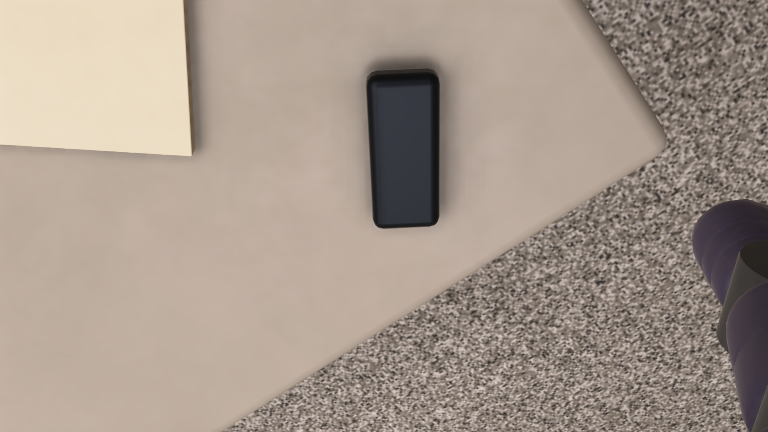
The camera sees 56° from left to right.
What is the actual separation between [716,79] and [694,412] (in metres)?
0.87

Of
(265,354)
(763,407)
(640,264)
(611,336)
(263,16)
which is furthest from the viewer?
(611,336)

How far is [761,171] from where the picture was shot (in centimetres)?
143.6

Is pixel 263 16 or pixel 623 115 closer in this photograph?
pixel 263 16

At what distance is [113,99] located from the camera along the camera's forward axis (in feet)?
1.60

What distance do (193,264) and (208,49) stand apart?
17.6cm

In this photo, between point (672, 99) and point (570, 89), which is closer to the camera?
point (570, 89)

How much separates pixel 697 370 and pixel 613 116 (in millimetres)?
1388

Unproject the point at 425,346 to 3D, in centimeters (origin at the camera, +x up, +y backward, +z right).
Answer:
(-29.6, -164.0, 9.4)

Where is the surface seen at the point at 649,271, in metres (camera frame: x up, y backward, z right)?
(-0.119, -1.552, 0.570)

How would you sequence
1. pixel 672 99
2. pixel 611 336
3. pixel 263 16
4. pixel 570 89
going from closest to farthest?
pixel 263 16, pixel 570 89, pixel 672 99, pixel 611 336

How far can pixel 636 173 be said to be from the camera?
1.43 m

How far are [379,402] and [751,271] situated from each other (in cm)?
167.0

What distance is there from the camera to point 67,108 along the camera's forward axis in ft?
1.60

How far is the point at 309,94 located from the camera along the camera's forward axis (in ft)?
1.65

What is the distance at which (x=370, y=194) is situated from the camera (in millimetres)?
543

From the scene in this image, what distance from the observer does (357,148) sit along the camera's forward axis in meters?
0.52

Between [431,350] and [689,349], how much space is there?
59.7 centimetres

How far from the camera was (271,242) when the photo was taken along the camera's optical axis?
0.56 meters

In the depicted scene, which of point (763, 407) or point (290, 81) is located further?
point (290, 81)

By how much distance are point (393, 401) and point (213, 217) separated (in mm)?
1264

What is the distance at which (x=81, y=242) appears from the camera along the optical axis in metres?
0.56

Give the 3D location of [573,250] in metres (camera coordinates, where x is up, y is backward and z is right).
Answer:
(-0.072, -1.518, 0.398)
